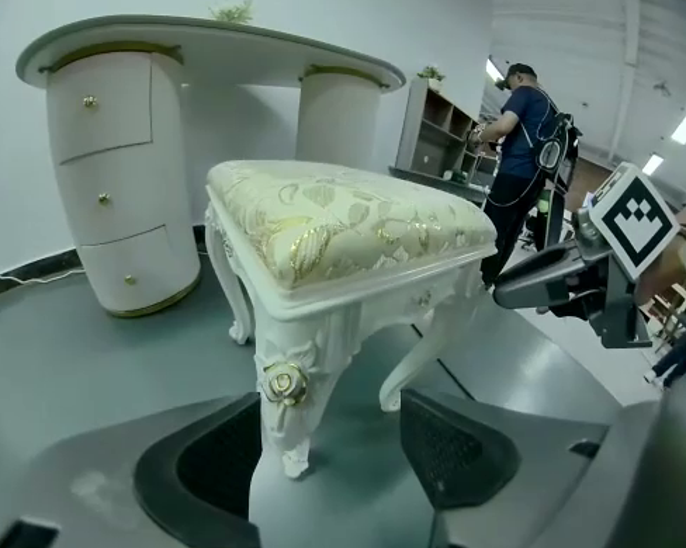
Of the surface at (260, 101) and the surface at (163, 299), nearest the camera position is the surface at (163, 299).
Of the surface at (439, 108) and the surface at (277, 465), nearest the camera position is the surface at (277, 465).
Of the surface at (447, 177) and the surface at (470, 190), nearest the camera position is the surface at (470, 190).
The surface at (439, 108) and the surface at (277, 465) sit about one hundred ninety centimetres from each other.
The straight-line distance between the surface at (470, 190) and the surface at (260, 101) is one hundred twenty-six centimetres.
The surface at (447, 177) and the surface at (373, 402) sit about one hundred fifty-six centimetres from each other.
